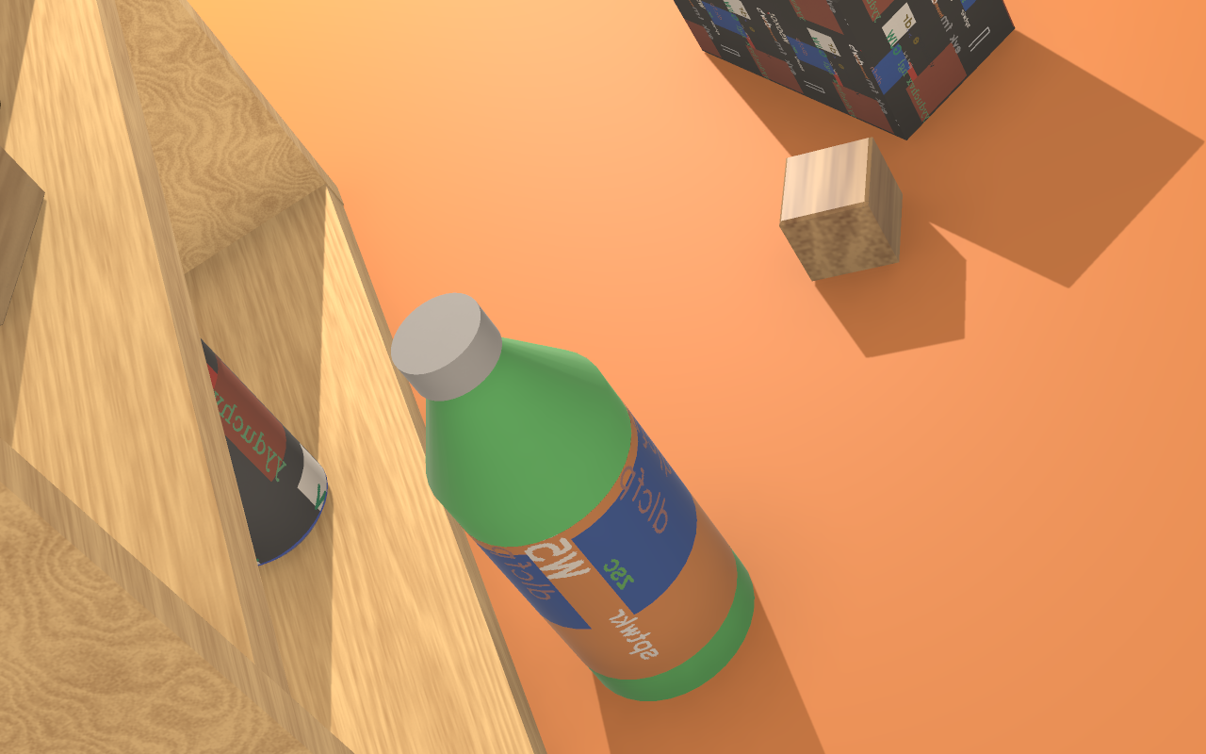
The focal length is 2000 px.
[request] Guess how far the cube at (841, 209) is from the lens. Give it in cm. Number only.
[reply] 72.6
[request] Guess how far the bottle at (574, 502) is from the lens. Give it in cm. Number only.
[reply] 59.8
[request] Guess how far pixel (77, 40) is from the lens. Give it in cm. Number only.
[reply] 69.0
